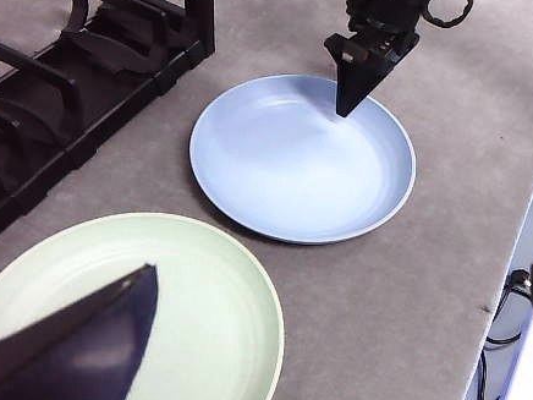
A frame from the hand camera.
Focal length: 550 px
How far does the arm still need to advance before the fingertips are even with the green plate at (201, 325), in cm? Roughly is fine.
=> approx. 21 cm
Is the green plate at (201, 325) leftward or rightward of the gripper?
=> left
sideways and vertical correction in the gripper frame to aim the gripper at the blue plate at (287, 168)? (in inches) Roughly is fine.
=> left: 2 in and down: 4 in
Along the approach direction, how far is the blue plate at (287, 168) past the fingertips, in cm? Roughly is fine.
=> approx. 36 cm
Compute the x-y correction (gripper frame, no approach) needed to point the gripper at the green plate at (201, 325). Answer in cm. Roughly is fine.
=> left: 10 cm and down: 17 cm
